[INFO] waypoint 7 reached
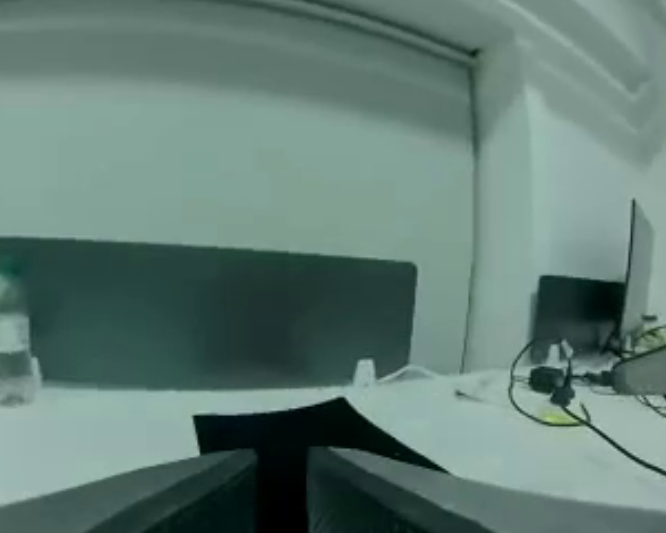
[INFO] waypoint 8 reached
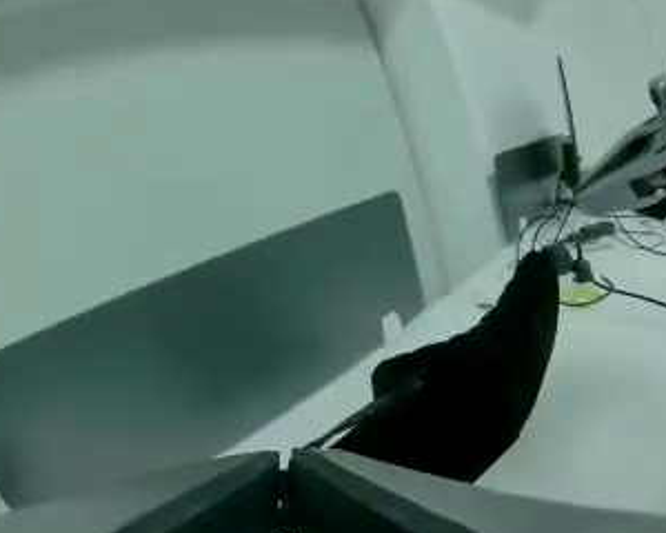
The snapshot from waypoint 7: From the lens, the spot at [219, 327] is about 53 cm away.
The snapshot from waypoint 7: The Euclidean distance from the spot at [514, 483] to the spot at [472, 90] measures 120 cm.
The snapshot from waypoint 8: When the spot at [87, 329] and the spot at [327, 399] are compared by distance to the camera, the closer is the spot at [87, 329].
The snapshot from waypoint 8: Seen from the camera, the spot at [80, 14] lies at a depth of 47 cm.
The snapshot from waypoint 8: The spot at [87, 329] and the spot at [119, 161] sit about 38 cm from each other.
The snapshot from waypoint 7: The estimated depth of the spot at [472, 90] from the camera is 110 cm.
